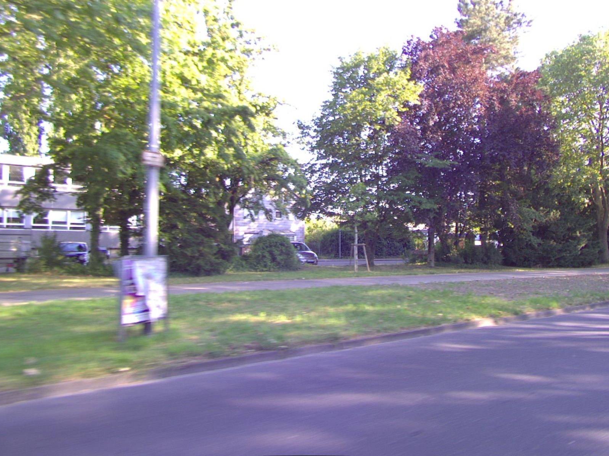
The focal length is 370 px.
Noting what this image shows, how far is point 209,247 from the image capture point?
1564 cm

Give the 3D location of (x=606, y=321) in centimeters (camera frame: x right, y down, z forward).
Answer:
(610, 183, 751)

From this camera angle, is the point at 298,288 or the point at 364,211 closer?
the point at 298,288

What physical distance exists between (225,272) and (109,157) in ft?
19.7

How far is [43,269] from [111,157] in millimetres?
6413

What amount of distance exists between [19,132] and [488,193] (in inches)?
1958

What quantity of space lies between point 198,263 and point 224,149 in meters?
5.95

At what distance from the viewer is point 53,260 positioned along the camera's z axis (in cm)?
1528

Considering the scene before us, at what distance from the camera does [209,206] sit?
16.0 metres

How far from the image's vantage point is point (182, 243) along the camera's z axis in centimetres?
1563

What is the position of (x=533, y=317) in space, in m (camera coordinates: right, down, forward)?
(4.84, 1.81, 7.87)

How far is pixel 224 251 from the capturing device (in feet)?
61.1

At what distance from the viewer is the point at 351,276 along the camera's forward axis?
1491 centimetres

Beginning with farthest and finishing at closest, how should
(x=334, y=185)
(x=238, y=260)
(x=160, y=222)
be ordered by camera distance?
1. (x=334, y=185)
2. (x=238, y=260)
3. (x=160, y=222)

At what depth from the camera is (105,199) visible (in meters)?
17.6

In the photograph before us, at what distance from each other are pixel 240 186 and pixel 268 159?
442cm

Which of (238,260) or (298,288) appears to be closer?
(298,288)

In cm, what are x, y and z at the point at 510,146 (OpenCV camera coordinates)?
(1034, -392, 1877)

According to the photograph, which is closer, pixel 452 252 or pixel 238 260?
pixel 238 260

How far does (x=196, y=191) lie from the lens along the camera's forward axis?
18428mm

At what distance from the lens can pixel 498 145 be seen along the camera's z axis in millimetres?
18519

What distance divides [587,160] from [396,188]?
2556 centimetres

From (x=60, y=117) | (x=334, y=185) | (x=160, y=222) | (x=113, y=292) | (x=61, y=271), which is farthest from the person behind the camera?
(x=334, y=185)
